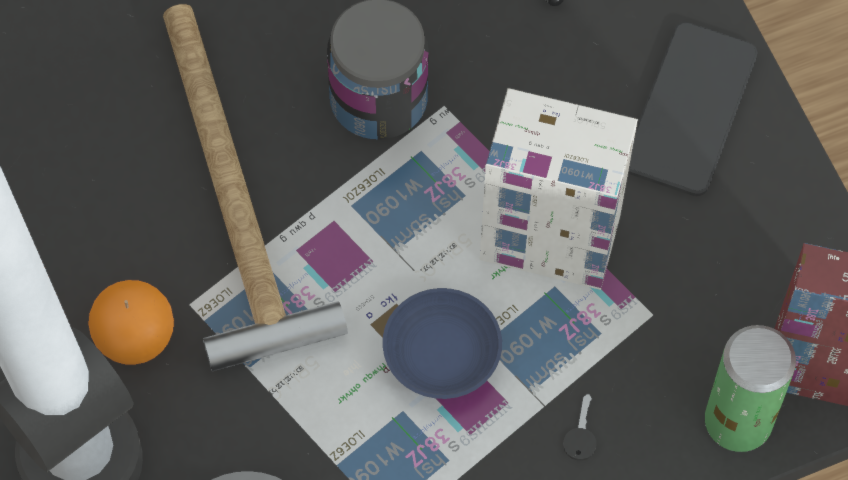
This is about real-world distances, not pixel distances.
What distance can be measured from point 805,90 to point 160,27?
967 mm

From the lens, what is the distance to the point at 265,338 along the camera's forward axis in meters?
1.951

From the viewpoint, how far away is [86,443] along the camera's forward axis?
1.833 m

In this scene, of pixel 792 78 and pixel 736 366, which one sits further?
pixel 792 78

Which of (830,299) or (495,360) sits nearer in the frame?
(830,299)

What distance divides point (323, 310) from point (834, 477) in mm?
855

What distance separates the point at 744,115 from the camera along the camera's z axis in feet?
6.778

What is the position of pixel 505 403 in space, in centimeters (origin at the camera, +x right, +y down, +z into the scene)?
(6.4, 12.7, 195.7)

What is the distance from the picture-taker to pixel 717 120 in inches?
80.89

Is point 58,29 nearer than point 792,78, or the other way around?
point 58,29

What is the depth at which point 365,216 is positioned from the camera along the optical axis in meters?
2.024

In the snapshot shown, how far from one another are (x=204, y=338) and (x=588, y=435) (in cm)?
30.8

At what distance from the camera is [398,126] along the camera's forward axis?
2.035m

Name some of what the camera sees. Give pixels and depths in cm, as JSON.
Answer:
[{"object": "hammer", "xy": [240, 220], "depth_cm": 199.4}, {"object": "bowl", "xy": [442, 343], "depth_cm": 197.4}]

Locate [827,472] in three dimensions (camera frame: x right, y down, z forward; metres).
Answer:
(0.422, 0.243, 2.625)

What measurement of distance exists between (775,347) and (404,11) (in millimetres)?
406

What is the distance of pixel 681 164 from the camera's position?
203.7 centimetres

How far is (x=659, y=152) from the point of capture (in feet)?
6.699
